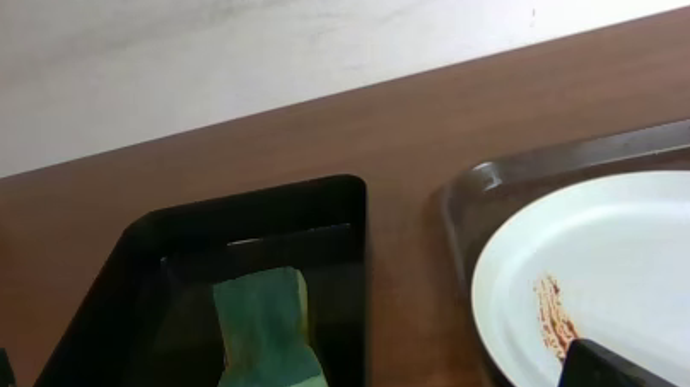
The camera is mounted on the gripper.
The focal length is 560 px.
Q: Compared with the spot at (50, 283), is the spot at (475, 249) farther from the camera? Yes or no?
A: no
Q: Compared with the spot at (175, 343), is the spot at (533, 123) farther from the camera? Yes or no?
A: yes
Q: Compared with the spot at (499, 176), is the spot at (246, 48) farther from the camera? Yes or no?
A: yes
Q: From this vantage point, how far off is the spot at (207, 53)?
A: about 0.595 meters
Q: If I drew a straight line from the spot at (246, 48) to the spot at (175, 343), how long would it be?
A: about 0.351 meters
